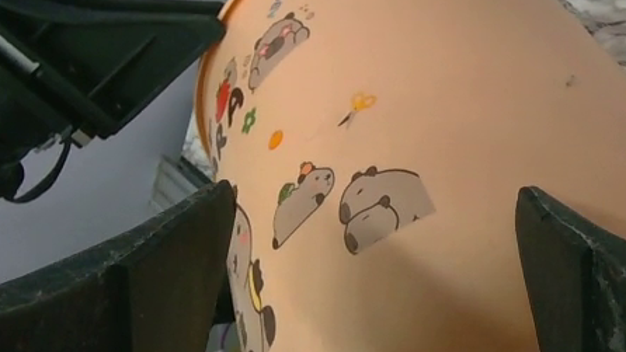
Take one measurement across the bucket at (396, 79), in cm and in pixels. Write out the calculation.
Actual span: about 17.4 cm
Opposite edges: (237, 322), (616, 63)
Span in pixels = sqrt((616 - 237)^2 + (322 - 63)^2) = 459 px
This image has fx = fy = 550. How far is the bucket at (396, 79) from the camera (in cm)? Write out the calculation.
Depth = focal length * actual span / span in pixels = 550 * 17.4 / 459 = 20.8 cm
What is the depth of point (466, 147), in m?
0.17
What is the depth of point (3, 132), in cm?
30.6
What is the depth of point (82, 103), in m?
0.29
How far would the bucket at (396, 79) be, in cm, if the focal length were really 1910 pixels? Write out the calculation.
Depth = focal length * actual span / span in pixels = 1910 * 17.4 / 459 = 72.4 cm
